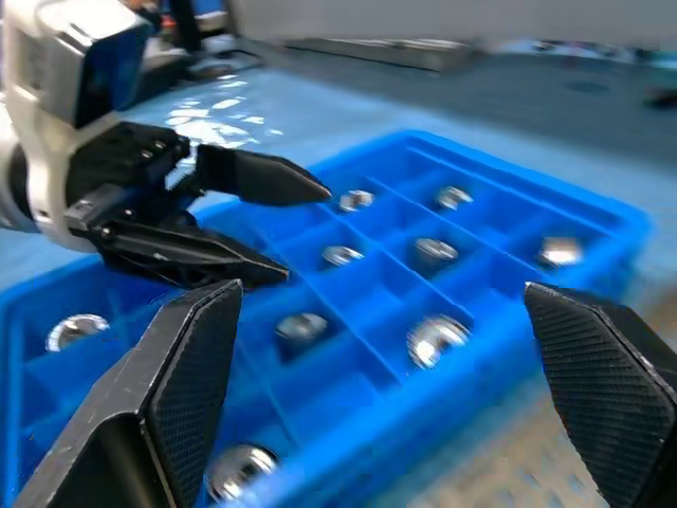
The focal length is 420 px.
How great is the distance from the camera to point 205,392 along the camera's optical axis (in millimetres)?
76

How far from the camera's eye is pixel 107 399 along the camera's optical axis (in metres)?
0.059

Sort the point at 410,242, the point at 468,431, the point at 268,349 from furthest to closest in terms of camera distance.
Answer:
the point at 410,242 > the point at 268,349 > the point at 468,431

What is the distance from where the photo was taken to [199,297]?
0.279ft

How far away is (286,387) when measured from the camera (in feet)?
0.695

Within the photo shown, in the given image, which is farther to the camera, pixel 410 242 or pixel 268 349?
pixel 410 242

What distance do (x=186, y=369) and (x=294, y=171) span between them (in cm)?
16.1

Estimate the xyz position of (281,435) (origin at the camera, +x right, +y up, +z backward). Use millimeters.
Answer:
(-26, -85, -201)

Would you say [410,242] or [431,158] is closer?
[410,242]

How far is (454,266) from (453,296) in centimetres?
3.1

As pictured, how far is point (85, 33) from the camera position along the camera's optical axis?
14.0 centimetres

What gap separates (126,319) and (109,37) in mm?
161

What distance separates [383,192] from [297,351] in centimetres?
15.9

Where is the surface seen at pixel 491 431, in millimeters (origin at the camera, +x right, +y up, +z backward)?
(75, -84, -201)

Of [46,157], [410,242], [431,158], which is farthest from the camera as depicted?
[431,158]

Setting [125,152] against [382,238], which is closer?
[125,152]

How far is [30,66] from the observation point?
0.479 ft

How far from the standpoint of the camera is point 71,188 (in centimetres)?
17.1

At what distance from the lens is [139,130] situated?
0.648 feet

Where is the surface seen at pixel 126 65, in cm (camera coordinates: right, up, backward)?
(-8.5, 7.8, -16.6)

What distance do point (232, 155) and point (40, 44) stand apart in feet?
0.303

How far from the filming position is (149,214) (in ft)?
0.613
